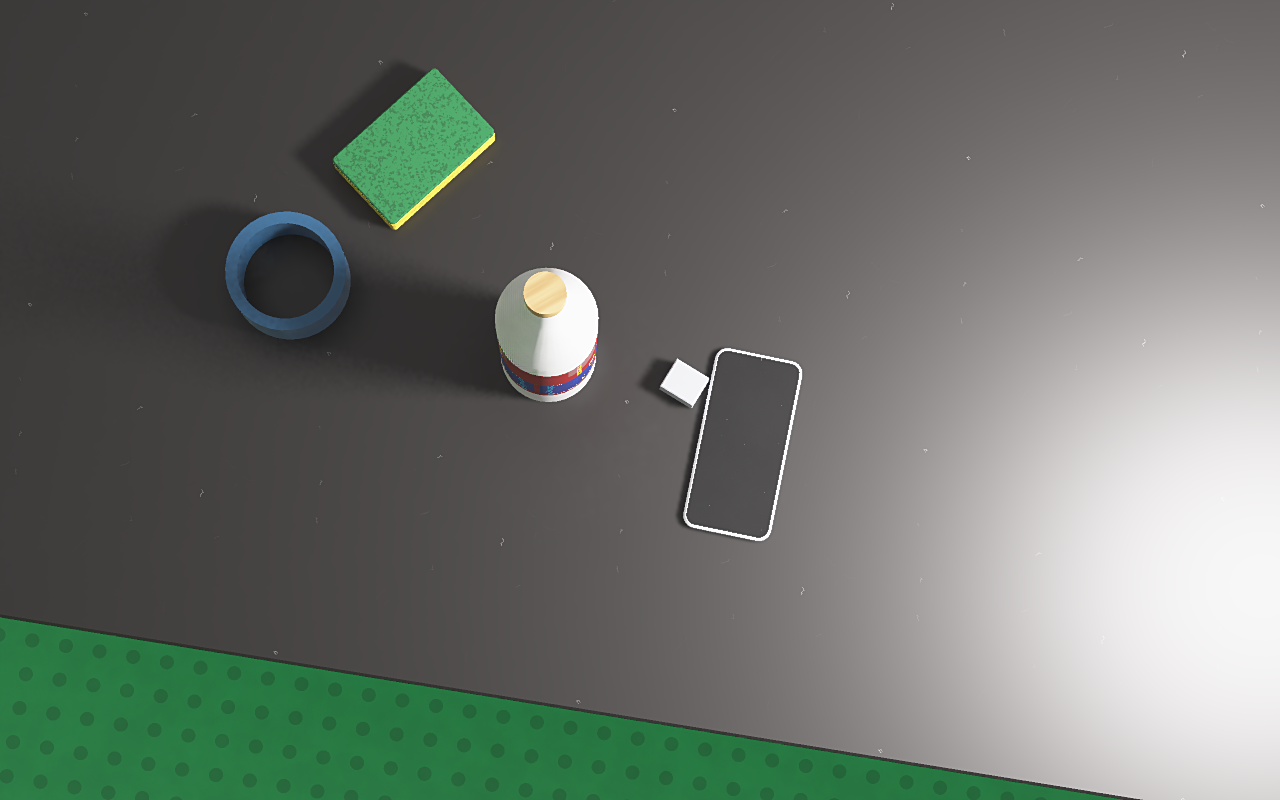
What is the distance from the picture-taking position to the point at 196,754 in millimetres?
3097

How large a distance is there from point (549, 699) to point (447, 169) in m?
0.428

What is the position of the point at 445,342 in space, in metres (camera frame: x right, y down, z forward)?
(-0.156, -0.046, 2.248)

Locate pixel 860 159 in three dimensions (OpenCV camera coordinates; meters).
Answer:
(0.179, -0.195, 2.275)

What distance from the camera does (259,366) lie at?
2.242 m

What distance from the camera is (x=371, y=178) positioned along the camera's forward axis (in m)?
2.234

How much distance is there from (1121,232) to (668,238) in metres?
0.367

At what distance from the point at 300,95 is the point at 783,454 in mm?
486

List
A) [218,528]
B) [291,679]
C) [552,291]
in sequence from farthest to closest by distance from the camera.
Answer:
1. [291,679]
2. [218,528]
3. [552,291]

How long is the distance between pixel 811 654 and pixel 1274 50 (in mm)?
623

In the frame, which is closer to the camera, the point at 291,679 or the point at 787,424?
the point at 787,424

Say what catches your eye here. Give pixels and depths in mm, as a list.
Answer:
- block (684, 383): 2227 mm
- bottle (547, 334): 2017 mm

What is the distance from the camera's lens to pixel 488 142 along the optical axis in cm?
225.4

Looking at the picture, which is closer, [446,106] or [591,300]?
[591,300]

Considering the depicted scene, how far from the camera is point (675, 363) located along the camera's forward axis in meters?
2.229

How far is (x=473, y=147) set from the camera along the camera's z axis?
88.17 inches

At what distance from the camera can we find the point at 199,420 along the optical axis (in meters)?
2.235

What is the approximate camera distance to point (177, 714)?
3102 millimetres
